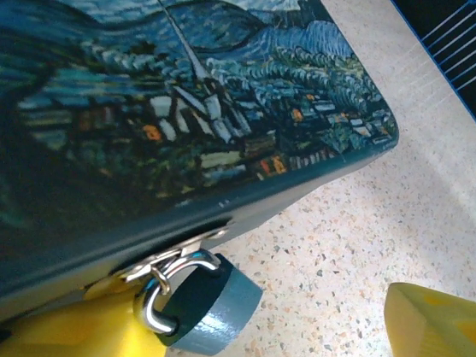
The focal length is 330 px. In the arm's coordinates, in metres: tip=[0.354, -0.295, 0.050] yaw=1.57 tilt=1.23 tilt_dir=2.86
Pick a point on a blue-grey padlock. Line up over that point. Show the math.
Blue-grey padlock: at (206, 310)
Spot straight below the gripper: (212, 326)
Gap right in the image ≈ -0.021 m
Gap up in the image ≈ -0.006 m (as if seen from straight overhead; perspective puts the point's pixel above the landing spot)
Image right, in the arm's axes = (cos(yaw), sin(yaw)) = (cos(1.57), sin(1.57)) = (0.001, 1.000)
Image up, in the arm's axes = (-sin(yaw), cos(yaw)) = (-1.000, 0.001)
Move = gap right · image right + gap up · image up = -0.021 · (0.001, 1.000) + (-0.006) · (-1.000, 0.001) = (0.006, -0.021) m
New position = tip + move = (0.354, -0.295) + (0.006, -0.021) = (0.360, -0.316) m
Length of the move = √(0.006² + (-0.021)²) = 0.022 m
Lined up before moving (within 0.02 m)? 0.022 ≥ 0.02, so no
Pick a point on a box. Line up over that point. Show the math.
Box: at (214, 101)
Spot straight below the gripper: (212, 326)
Gap right in the image ≈ -0.040 m
Gap up in the image ≈ 0.027 m
Image right, in the arm's axes = (cos(yaw), sin(yaw)) = (cos(1.57), sin(1.57)) = (0.001, 1.000)
Image up, in the arm's axes = (-sin(yaw), cos(yaw)) = (-1.000, 0.001)
Move = gap right · image right + gap up · image up = -0.040 · (0.001, 1.000) + 0.027 · (-1.000, 0.001) = (-0.027, -0.040) m
New position = tip + move = (0.354, -0.295) + (-0.027, -0.040) = (0.327, -0.335) m
Length of the move = √((-0.027)² + (-0.040)²) = 0.048 m
Lined up before moving (within 0.02 m)? 0.048 ≥ 0.02, so no
